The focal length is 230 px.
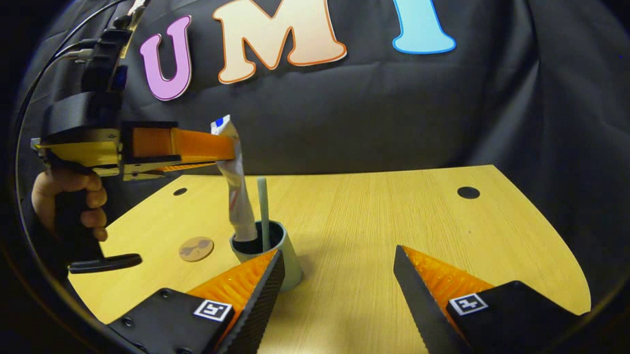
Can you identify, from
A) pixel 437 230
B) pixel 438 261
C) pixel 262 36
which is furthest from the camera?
pixel 262 36

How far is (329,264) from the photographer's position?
34.8 cm

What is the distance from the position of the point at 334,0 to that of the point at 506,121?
2.128ft

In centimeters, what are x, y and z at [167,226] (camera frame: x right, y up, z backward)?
(-42.6, -16.7, -51.0)

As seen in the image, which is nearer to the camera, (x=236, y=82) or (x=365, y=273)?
(x=365, y=273)

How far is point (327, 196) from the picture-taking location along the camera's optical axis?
55.3 centimetres

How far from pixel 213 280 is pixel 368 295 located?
0.820 ft

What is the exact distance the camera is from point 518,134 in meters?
0.456

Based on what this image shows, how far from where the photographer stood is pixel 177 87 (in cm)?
57.1

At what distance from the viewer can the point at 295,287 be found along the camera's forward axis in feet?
1.016

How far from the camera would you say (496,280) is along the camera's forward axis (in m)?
0.212

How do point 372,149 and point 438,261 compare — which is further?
point 372,149

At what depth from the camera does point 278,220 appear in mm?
491

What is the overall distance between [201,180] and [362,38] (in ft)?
2.525

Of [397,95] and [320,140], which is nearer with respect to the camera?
[397,95]

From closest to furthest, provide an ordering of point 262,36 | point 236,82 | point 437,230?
1. point 437,230
2. point 262,36
3. point 236,82

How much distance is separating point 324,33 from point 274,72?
0.606 feet

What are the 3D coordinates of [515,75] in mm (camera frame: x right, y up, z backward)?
(583, 328, -367)

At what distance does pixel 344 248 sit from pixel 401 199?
0.204m

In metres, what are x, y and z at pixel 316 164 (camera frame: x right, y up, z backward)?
(0.003, 0.041, -0.674)

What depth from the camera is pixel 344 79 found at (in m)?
0.514

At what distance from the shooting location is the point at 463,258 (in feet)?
0.926
